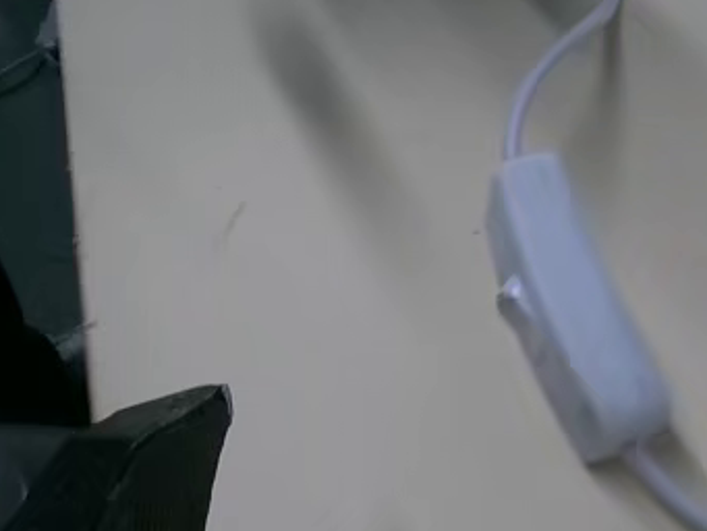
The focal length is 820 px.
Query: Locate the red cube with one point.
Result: I can't spot any red cube.
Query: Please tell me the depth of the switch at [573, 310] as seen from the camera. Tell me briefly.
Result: Close to 15.1 centimetres.
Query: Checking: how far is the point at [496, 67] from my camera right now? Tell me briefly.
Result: Close to 23.9 centimetres.
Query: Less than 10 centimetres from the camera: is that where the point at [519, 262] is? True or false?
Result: false
